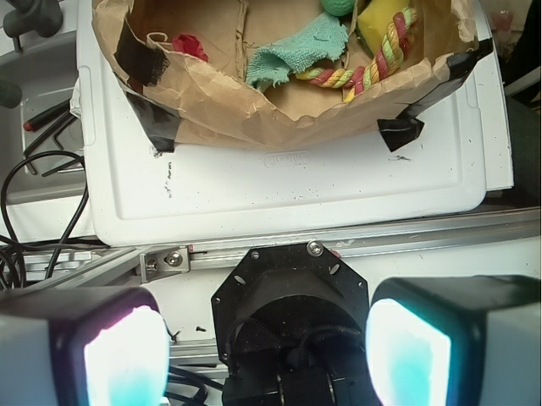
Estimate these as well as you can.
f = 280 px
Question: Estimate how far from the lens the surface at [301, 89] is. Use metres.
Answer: 0.286 m

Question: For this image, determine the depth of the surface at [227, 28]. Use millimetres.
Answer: 281 mm

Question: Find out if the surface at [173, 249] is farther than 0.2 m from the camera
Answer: Yes

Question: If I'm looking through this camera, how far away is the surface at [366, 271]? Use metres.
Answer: 0.290 m

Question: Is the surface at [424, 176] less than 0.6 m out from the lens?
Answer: Yes

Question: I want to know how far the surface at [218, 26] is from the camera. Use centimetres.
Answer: 28.1 cm

